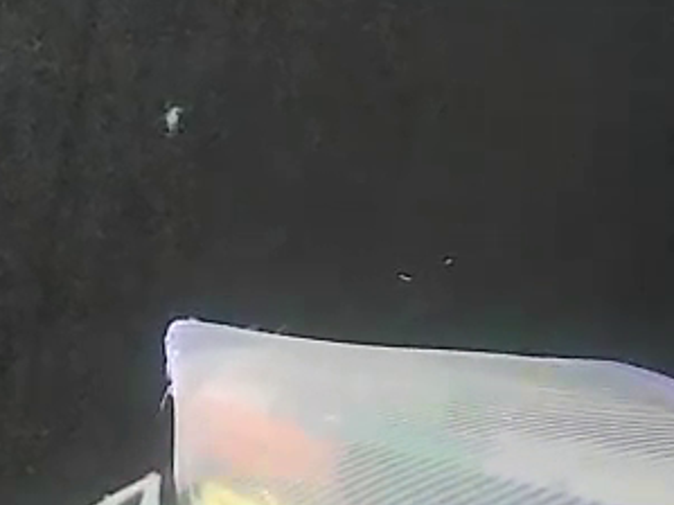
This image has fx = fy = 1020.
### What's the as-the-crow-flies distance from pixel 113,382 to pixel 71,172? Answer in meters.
0.06

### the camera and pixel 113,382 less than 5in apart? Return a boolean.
false

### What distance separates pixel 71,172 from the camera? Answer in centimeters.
27

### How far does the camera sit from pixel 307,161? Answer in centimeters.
27

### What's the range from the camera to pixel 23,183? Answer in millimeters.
269

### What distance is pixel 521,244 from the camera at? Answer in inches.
11

